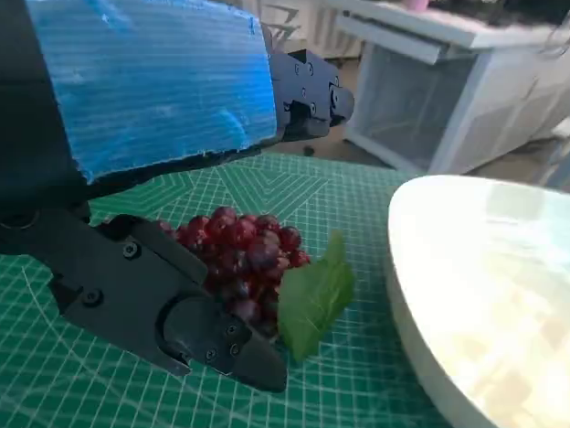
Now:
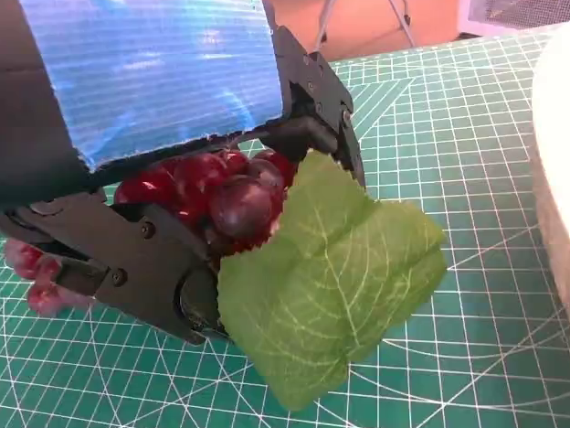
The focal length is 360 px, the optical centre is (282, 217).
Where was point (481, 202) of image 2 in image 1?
[358, 259]
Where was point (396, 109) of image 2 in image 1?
[317, 196]
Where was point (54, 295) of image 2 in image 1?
hidden
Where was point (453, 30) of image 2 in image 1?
[342, 134]
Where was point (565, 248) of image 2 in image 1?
[392, 273]
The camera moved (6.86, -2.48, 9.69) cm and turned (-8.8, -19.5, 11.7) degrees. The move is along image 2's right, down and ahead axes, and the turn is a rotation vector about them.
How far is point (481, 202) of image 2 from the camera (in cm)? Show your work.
In image 1: (358, 259)
Lens distortion: small
Without the rotation = (358, 259) rotated by (8.8, 19.5, -11.7) degrees = (503, 173)
Disparity in y = 173 - 202 = -29 px
Pixels from centre = 173 - 217 = -44 px
Depth = (focal length × move down - pixels from centre × move ahead) / disparity = (360 × (-2.48) - (-44) × 9.69) / (-29) = (-892.8 - (-426.36)) / (-29) = -466.44 / (-29) = 16.1 cm
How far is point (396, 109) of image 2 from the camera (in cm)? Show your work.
In image 1: (317, 196)
Lens distortion: small
Without the rotation = (317, 196) rotated by (8.8, 19.5, -11.7) degrees = (440, 113)
Disparity in x = 440 - 396 = 44 px
Pixels from centre = 440 - 282 = 158 px
Depth = (focal length × move right - pixels from centre × move ahead) / disparity = (360 × 6.86 - 158 × 9.69) / 44 = (2469.6 - 1531.02) / 44 = 938.58 / 44 = 21.3 cm
